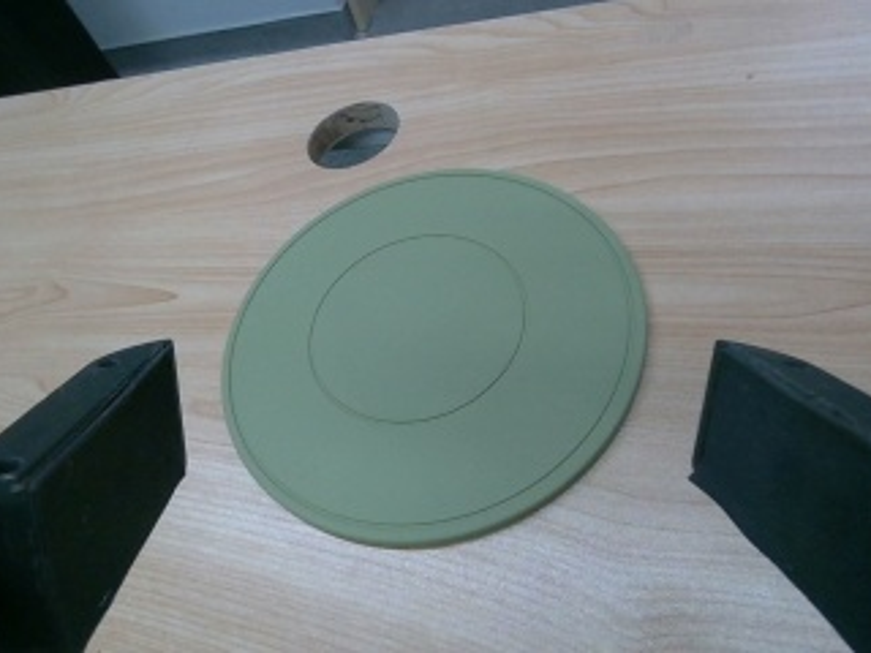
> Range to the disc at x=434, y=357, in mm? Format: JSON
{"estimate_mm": 211}
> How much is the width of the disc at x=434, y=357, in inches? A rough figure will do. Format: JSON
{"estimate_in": 6}
